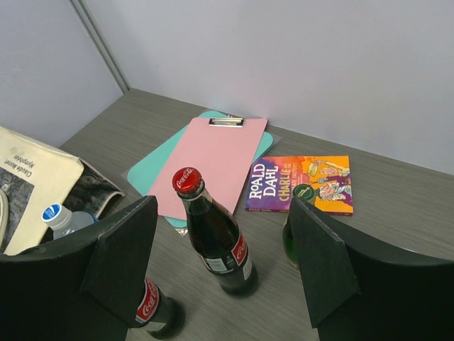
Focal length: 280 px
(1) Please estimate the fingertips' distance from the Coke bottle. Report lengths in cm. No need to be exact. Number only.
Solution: 18
